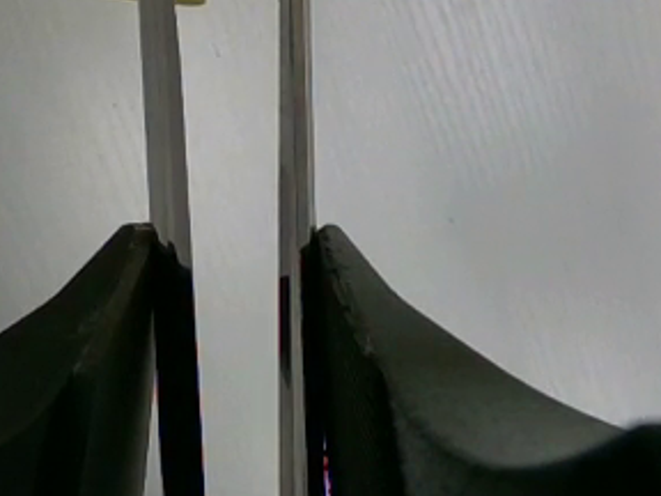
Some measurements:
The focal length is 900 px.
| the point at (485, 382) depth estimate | 8.3 cm. |
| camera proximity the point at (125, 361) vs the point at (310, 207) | The point at (125, 361). |
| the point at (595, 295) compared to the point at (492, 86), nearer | The point at (492, 86). |
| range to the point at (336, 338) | 9.8 cm. |
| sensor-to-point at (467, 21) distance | 33.1 cm. |
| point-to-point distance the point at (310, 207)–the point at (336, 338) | 23.7 cm. |
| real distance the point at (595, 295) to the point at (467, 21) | 13.5 cm. |
